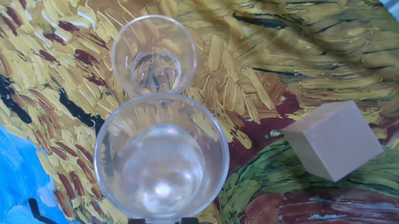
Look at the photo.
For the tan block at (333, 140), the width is 79 millimeters.
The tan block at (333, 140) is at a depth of 327 millimeters.
